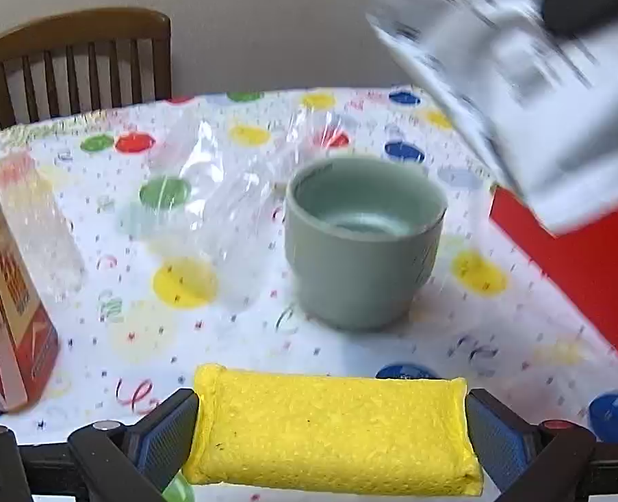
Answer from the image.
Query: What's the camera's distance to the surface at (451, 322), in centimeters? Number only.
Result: 30
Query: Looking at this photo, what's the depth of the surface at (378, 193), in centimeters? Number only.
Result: 32
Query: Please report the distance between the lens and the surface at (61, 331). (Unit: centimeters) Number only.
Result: 29
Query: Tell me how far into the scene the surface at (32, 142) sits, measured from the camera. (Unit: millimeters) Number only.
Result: 492
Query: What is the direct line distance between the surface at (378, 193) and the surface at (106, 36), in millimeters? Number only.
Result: 967
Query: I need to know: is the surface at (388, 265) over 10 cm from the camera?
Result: yes
